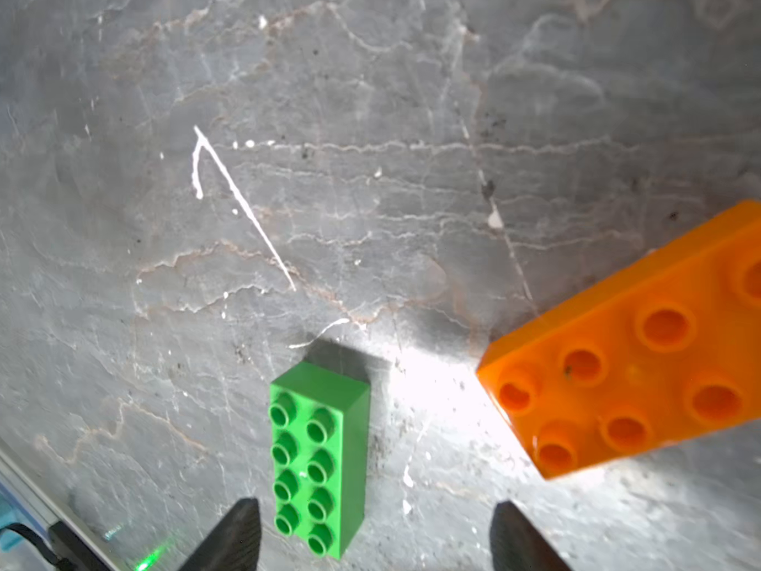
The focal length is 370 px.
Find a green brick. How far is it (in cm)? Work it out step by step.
Position in the image: (320, 403)
Edge pixels: (312, 550), (321, 368)
Apparent size = sqrt((321 - 312)^2 + (550 - 368)^2) = 182 px
Real size: about 6.6 cm
Distance = focal length * real size / apparent size = 370 * 6.6 / 182 = 13.4 cm
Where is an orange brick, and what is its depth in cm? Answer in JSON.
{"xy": [728, 331], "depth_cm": 7.0}
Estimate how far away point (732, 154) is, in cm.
7.6
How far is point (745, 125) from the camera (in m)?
0.074
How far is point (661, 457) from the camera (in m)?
0.097
